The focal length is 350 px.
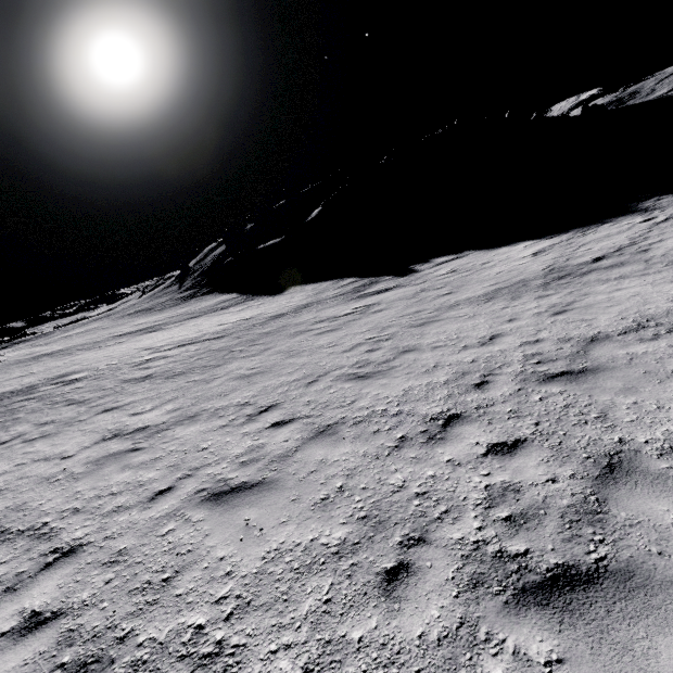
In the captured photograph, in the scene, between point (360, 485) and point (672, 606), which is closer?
point (672, 606)

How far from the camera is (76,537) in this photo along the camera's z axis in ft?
16.5

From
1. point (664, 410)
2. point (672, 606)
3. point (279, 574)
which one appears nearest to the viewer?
point (672, 606)

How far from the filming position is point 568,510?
354 centimetres

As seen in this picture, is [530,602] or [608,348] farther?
[608,348]

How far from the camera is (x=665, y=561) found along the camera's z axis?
2.87 metres

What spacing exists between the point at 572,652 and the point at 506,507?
4.56ft

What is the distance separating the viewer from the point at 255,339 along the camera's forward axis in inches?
634

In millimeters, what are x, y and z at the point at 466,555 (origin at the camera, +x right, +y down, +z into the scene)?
(1253, 2115, 3337)

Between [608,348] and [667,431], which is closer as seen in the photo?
[667,431]

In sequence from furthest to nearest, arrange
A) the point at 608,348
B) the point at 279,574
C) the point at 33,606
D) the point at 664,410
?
the point at 608,348, the point at 664,410, the point at 33,606, the point at 279,574

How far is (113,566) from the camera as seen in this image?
4309mm

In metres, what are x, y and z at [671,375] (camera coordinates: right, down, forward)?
(5.20, 0.60, 5.38)

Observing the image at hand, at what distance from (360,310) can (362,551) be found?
524 inches

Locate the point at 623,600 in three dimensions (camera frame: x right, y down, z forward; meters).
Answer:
(2.22, 2.05, 2.67)

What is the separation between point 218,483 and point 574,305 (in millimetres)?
9980

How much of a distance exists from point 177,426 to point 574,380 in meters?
8.30

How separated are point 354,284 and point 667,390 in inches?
820

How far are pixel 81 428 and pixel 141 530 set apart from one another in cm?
665

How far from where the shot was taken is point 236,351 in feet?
48.1

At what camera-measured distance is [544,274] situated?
13548mm

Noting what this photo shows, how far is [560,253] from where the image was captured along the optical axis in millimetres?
15856

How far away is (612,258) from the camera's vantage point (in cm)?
1286
